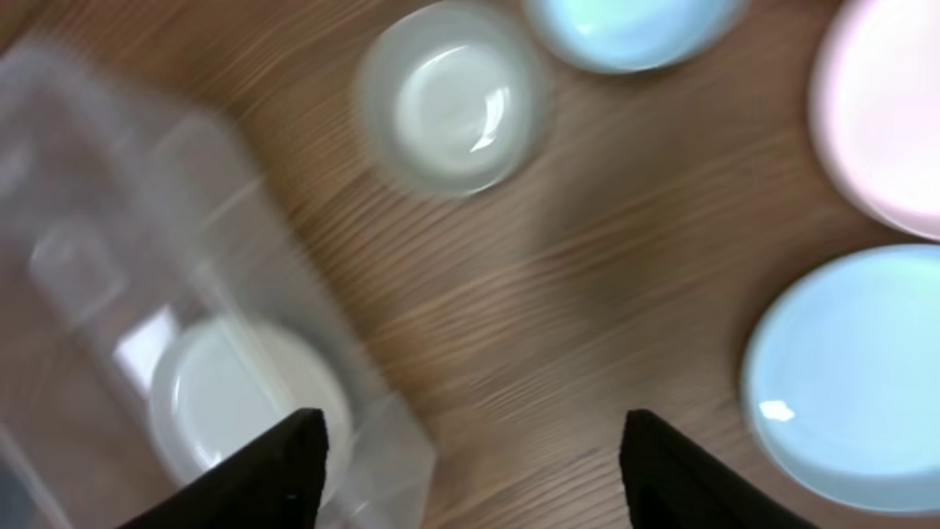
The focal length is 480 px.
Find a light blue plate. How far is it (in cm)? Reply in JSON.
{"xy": [611, 36], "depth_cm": 32.2}
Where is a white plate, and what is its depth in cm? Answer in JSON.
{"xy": [843, 350], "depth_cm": 32.9}
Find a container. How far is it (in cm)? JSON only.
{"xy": [149, 247], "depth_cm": 41.8}
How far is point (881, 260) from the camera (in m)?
0.314
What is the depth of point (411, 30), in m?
0.347
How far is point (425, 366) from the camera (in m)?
0.390
